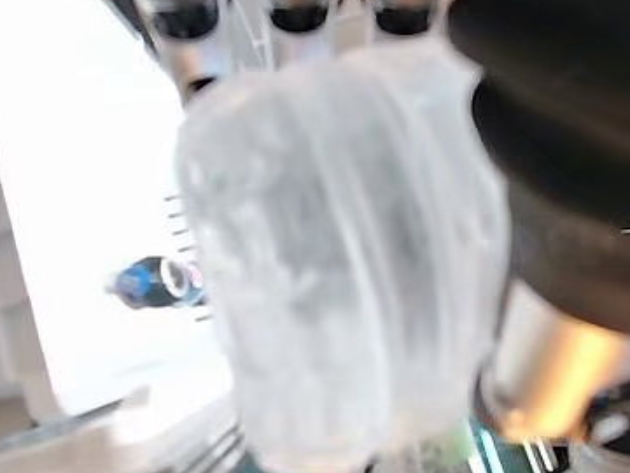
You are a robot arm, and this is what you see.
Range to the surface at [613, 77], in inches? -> 2.2 inches
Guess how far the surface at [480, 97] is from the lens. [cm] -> 8.2 centimetres
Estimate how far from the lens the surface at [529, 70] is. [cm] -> 6.3 centimetres
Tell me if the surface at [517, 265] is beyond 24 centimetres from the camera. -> No
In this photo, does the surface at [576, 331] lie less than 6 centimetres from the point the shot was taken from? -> No
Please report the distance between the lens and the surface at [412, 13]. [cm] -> 16.0 centimetres
